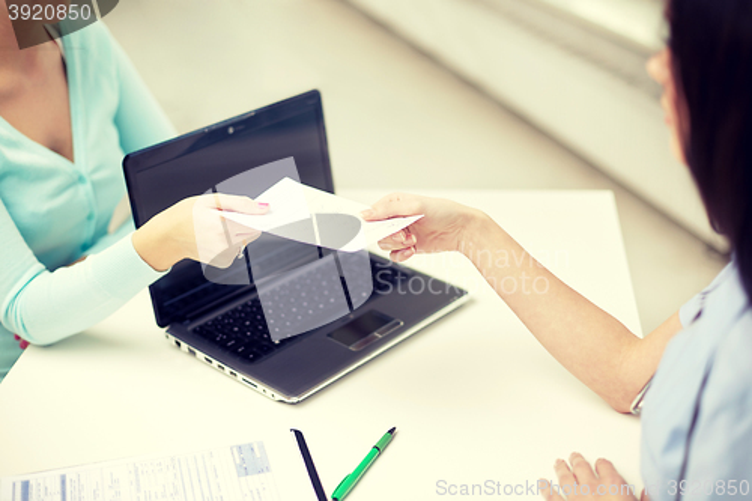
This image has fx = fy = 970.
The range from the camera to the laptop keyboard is 1.2 meters.
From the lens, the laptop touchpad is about 1.2 meters away.
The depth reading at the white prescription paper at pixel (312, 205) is 1.2 meters.
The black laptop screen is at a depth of 1.2 meters.
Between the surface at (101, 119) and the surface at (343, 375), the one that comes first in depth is the surface at (343, 375).
